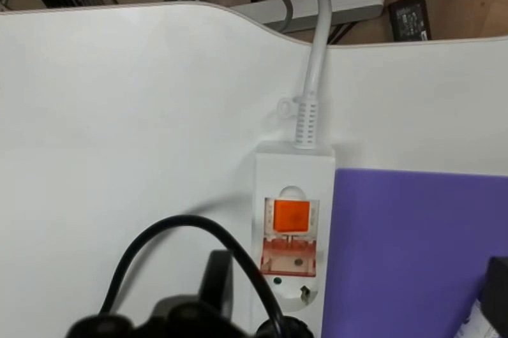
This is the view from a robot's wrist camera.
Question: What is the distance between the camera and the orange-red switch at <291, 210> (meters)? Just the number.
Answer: 0.288

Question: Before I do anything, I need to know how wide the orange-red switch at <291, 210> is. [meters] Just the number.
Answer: 0.022

